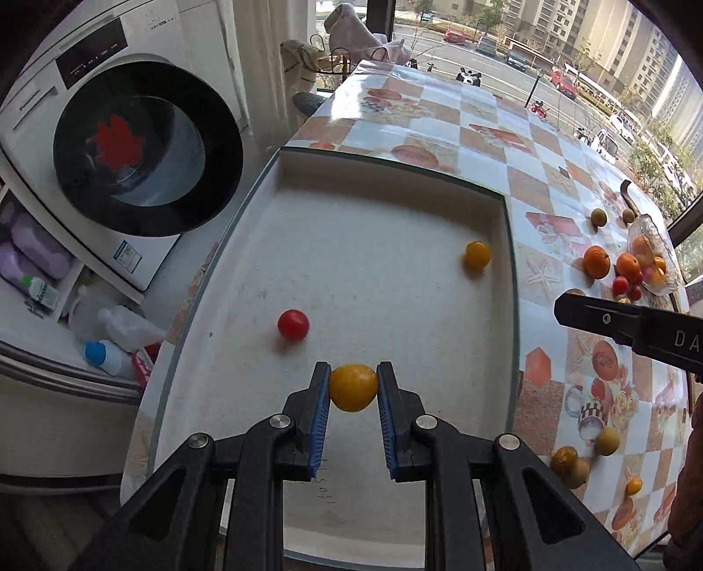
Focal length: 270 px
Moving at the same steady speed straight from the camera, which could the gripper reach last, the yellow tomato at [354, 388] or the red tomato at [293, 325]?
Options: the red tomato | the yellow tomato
the red tomato

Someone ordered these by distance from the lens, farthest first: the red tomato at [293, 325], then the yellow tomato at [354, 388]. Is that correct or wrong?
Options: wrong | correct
correct

